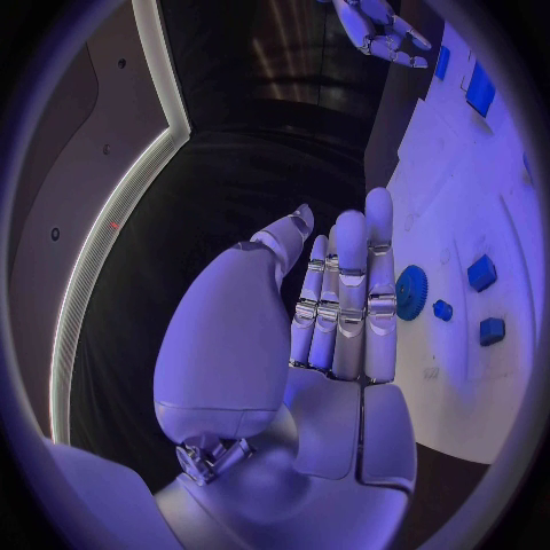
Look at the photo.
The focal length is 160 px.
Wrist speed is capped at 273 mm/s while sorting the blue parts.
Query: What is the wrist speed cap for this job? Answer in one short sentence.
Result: The wrist speed is capped at 273 mm/s.
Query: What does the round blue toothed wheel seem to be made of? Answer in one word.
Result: Plastic
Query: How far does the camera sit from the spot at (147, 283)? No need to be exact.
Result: 72 cm
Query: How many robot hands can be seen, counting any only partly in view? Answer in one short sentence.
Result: Two robot hands can be seen.
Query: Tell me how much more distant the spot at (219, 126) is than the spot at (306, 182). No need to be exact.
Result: 28 cm
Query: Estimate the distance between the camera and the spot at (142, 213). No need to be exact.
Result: 90 cm
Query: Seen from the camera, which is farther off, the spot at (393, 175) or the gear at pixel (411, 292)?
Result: The spot at (393, 175)
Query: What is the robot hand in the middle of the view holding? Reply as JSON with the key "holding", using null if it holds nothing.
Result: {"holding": null}
